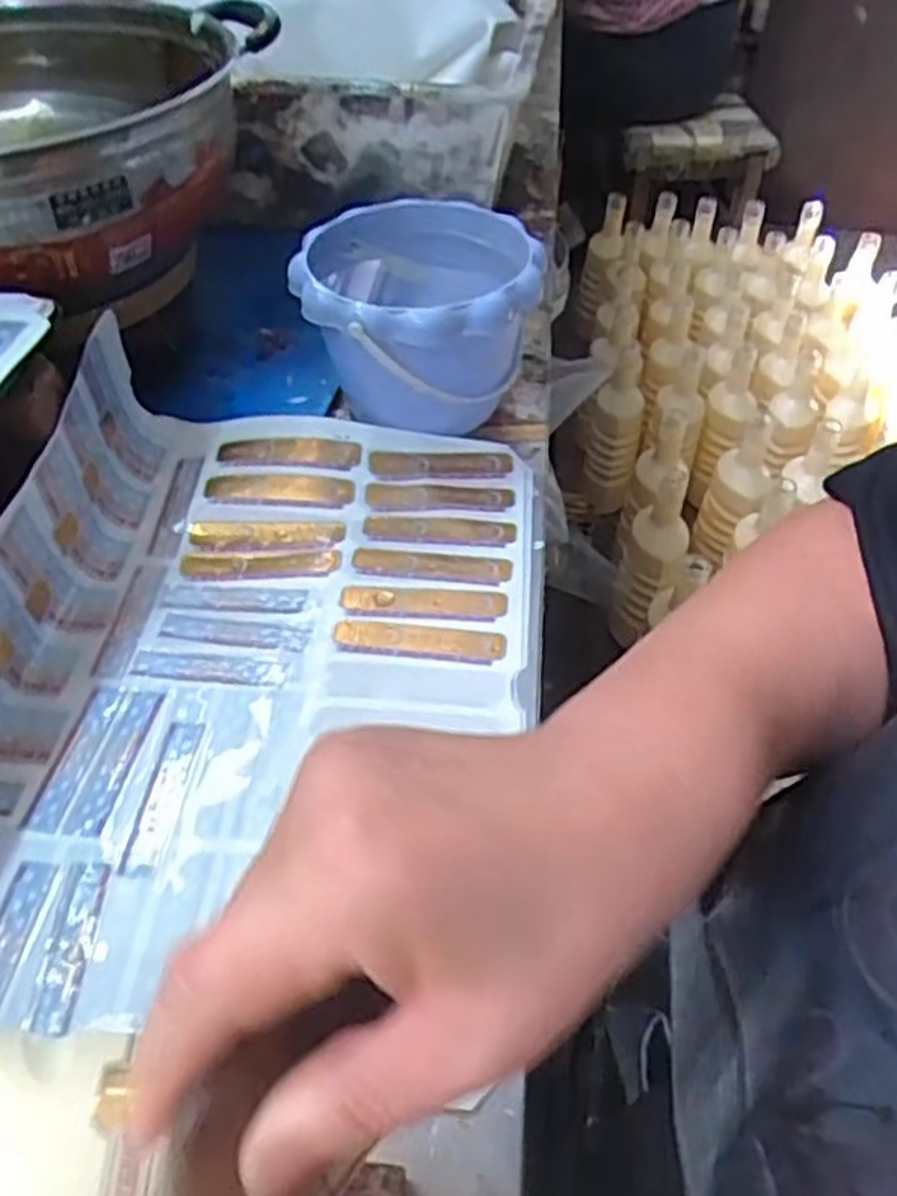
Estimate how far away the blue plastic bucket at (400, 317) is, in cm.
58.5
